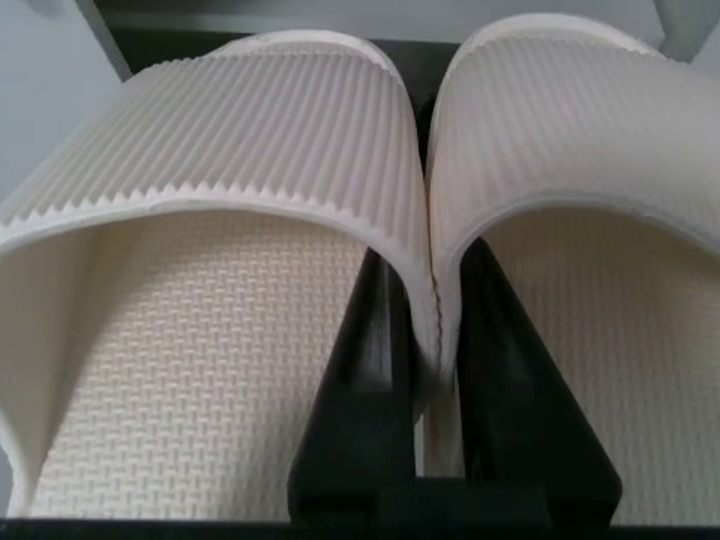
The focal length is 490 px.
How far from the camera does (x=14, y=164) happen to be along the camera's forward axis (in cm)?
30.3

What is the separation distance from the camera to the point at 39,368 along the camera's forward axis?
0.426ft

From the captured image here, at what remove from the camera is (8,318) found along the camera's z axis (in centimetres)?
11.6

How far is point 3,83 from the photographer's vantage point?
251 mm

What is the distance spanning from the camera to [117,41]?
23.4 cm

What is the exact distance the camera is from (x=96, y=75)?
0.242 m

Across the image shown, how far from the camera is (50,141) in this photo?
284 mm
